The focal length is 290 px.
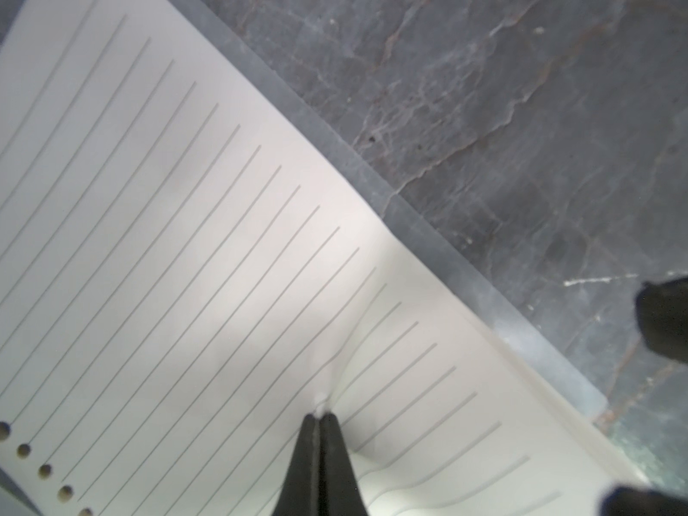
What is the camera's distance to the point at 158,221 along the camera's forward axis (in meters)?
0.089

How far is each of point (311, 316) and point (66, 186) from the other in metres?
0.090

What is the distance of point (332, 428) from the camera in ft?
0.277

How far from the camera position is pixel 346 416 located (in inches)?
3.68

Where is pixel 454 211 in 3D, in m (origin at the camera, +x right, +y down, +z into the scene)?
(0.036, -0.014, 0.098)

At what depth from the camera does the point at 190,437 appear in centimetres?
9.3

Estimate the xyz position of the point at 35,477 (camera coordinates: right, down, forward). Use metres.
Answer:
(-0.110, 0.073, 0.093)

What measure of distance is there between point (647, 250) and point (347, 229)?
3.89 inches

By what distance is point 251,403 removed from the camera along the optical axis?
9.3 cm

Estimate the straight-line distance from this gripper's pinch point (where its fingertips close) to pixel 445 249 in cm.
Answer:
6.8

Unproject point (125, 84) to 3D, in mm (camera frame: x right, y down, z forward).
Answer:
(-70, -52, 87)

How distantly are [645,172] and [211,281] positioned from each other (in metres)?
0.144

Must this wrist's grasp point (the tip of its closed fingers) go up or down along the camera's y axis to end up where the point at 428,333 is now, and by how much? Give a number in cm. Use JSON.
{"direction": "up", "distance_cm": 2.9}

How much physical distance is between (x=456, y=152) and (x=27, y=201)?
142mm

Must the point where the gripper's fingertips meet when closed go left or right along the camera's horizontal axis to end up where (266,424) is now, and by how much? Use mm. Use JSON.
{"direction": "left", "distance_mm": 18}

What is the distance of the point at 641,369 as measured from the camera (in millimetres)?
106

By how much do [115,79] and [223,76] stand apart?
35mm

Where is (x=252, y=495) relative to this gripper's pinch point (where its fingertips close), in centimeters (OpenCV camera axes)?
(-2.4, 2.5, 0.1)

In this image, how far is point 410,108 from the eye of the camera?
95 millimetres

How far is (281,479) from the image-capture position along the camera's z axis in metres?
0.096

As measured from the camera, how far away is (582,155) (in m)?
0.100

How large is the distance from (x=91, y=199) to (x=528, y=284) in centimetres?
14.7
